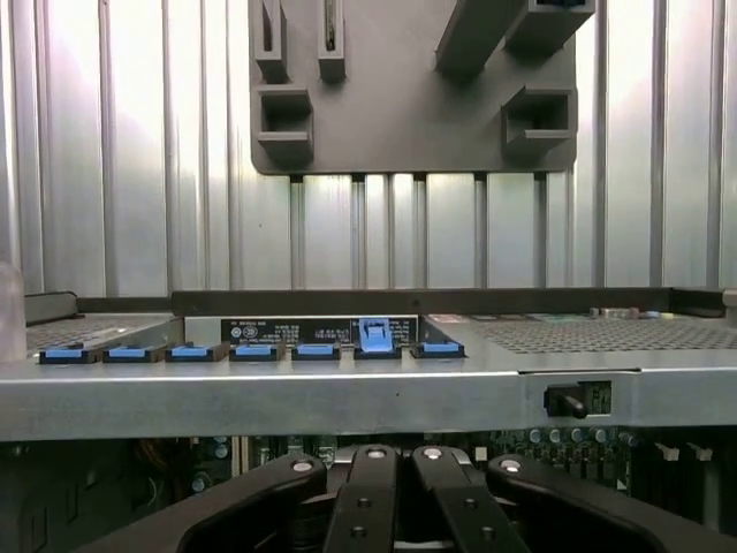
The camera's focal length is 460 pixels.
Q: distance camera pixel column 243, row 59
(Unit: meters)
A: 0.291 meters or so.
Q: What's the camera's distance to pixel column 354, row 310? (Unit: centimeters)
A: Approximately 27.9 centimeters.
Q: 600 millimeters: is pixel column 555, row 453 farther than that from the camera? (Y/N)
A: N
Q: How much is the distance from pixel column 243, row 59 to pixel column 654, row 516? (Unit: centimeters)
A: ~31.0 centimeters
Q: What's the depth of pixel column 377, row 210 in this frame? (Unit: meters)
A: Depth: 0.295 meters.
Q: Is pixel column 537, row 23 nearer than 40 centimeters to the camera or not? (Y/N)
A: Y
